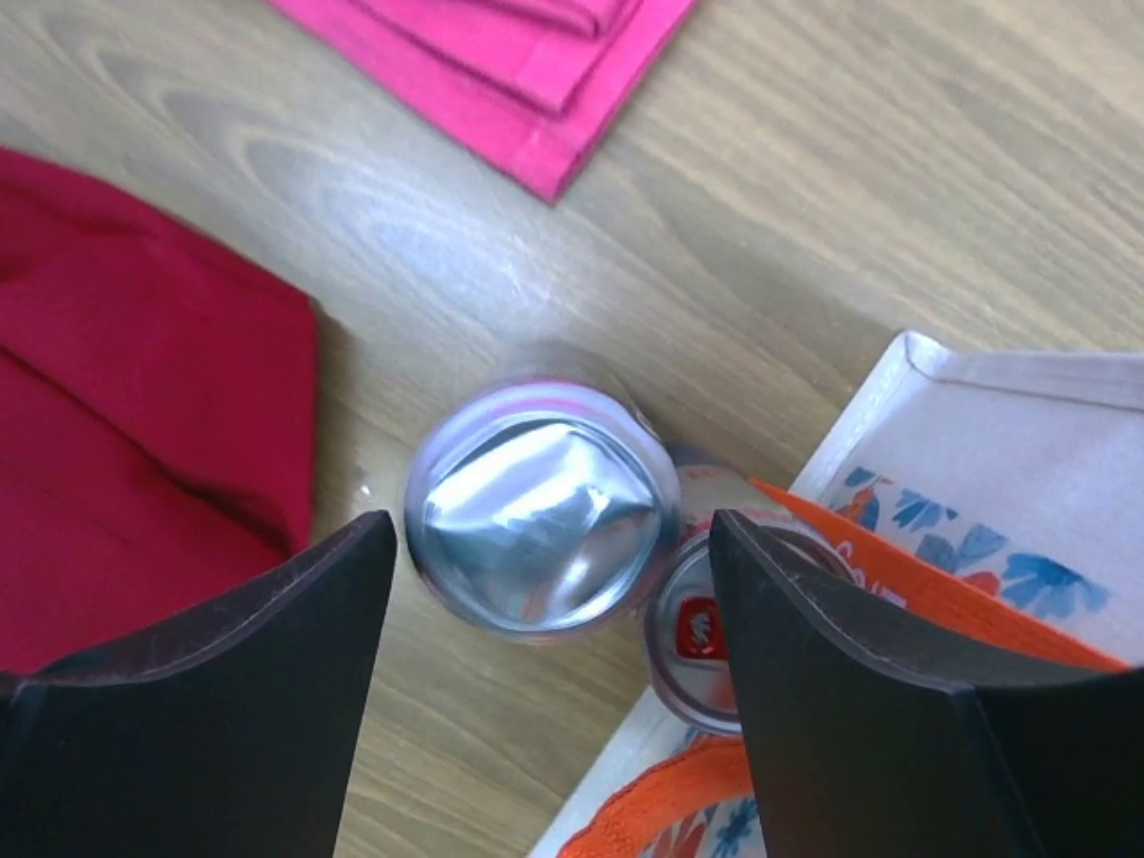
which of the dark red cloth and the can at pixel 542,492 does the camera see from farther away the dark red cloth
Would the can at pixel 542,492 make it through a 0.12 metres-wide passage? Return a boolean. true
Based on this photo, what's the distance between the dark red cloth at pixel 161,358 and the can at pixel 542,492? 0.198 metres
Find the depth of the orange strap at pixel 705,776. 0.167 metres
